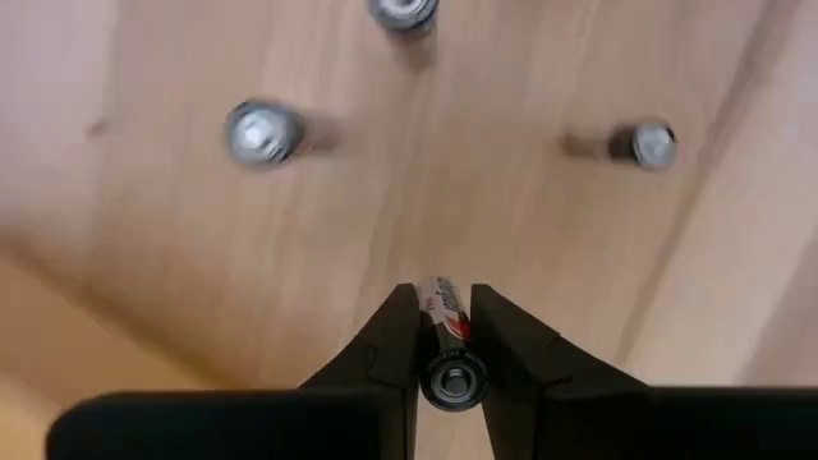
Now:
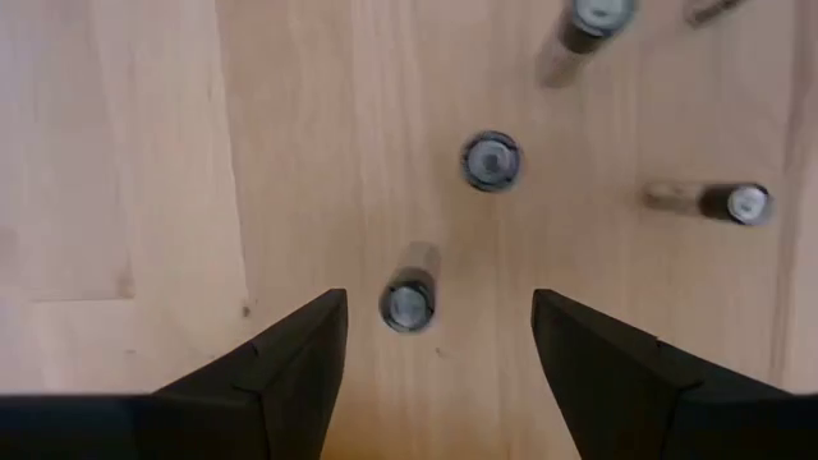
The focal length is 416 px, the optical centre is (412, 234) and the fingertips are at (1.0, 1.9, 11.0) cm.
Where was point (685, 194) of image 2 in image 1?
[600, 136]
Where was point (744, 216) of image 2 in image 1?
[646, 155]
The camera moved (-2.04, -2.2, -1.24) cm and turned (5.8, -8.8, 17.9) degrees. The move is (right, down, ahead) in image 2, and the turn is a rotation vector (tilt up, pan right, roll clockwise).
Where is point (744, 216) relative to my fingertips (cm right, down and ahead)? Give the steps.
Match in image 1: (646, 155)
Lens distortion: small
With the camera's turn undone = (646, 155) rotated by (-5.8, 8.8, -17.9) degrees = (697, 109)
Disparity in y = 109 - 216 = -107 px
Pixels from centre = 109 - 234 = -125 px
Depth = (focal length × move down - pixels from centre × move ahead) / disparity = (416 × (-2.2) - (-125) × (-1.24)) / (-107) = (-915.2 - 155) / (-107) = -1070.2 / (-107) = 10.0 cm
Right of the camera = (x - centre x) × depth / focal length = (744 - 412) × 10.0 / 416 = 8.0 cm
Down from the camera = (y - centre y) × depth / focal length = (216 - 234) × 10.0 / 416 = -0.4 cm
Offset = (right, down, depth) - fingertips = (8.0, -0.4, 10.0) - (1.0, 1.9, 11.0) = (7.0, -2.3, -1.0) cm
Is that point where the fingertips would close? no
